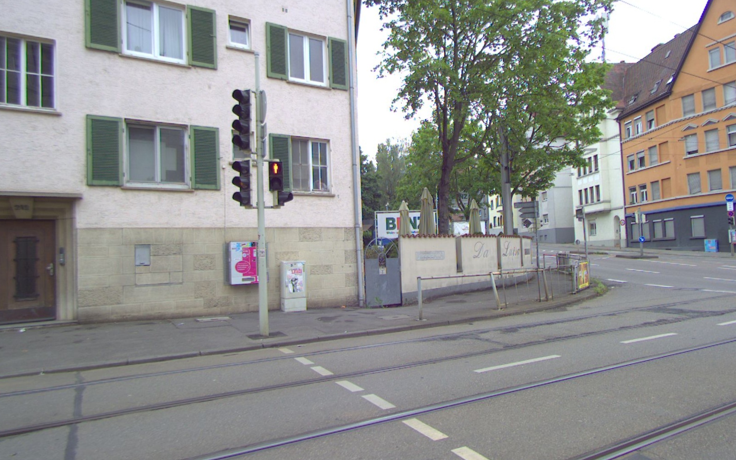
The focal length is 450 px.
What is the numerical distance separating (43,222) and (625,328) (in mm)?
11967

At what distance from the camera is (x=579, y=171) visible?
178 feet

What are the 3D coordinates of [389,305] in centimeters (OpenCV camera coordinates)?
(57, 198, 1224)

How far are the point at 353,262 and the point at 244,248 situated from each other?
3213 mm

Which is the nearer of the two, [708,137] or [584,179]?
[708,137]

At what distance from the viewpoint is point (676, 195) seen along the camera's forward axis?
4006cm

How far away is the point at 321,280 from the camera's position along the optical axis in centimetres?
1248

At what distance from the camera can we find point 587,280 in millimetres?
17124

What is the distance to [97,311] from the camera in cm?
983

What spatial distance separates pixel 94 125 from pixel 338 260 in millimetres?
6655

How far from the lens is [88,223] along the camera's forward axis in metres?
9.87

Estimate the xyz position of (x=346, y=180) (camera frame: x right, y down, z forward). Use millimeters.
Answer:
(-613, -1367, 13071)

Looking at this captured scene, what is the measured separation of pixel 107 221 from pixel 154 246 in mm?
1084

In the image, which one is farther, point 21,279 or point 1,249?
point 21,279

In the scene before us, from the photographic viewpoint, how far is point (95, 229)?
9926 mm

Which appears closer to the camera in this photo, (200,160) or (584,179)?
(200,160)

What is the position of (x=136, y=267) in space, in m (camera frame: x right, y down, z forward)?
(-5.26, 0.82, 10.23)

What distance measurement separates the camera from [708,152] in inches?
1493

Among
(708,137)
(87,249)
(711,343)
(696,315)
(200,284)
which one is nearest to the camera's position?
(711,343)

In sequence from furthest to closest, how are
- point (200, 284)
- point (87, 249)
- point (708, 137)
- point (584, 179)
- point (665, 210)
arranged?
point (584, 179)
point (665, 210)
point (708, 137)
point (200, 284)
point (87, 249)

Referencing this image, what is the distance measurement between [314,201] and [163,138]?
4040mm

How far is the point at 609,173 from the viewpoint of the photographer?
4971 centimetres

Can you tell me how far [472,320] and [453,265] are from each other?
5892 millimetres
